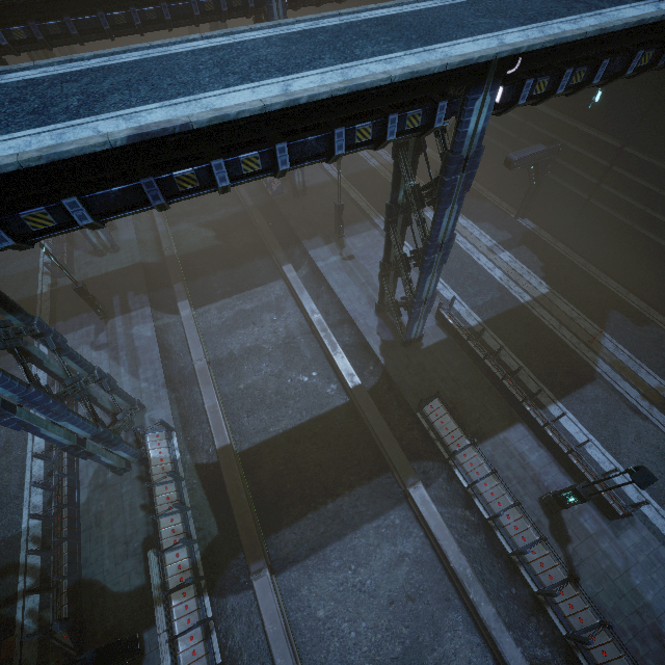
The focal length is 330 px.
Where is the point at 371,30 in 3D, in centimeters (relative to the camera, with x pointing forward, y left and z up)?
(800, -94, 726)

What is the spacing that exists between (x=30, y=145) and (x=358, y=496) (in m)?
14.5

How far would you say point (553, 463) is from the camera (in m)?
13.5

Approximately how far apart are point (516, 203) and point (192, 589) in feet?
91.0

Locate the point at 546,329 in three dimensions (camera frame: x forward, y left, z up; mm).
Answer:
(17344, -11138, 135)

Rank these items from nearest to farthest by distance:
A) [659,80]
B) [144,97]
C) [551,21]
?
[144,97], [551,21], [659,80]

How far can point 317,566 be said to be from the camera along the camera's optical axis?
12.7 m

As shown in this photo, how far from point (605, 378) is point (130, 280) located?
86.6ft

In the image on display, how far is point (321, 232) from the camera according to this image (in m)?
22.7

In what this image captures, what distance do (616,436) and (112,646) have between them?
19378 mm

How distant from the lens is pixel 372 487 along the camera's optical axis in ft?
46.7

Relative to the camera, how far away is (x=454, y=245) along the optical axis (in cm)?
2141

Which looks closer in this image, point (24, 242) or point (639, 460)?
point (24, 242)

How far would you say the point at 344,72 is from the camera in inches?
253

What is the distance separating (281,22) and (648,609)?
20773 millimetres

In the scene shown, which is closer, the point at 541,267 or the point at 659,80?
the point at 659,80

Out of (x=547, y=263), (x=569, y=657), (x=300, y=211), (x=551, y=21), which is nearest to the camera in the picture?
(x=551, y=21)

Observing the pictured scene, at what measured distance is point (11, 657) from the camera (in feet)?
35.0

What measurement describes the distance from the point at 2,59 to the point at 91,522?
21.5 meters

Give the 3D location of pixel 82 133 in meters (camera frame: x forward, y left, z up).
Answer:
(5.29, 3.98, 3.17)

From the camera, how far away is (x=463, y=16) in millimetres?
8453

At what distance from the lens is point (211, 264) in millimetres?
22781

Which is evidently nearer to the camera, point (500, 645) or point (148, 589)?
point (500, 645)
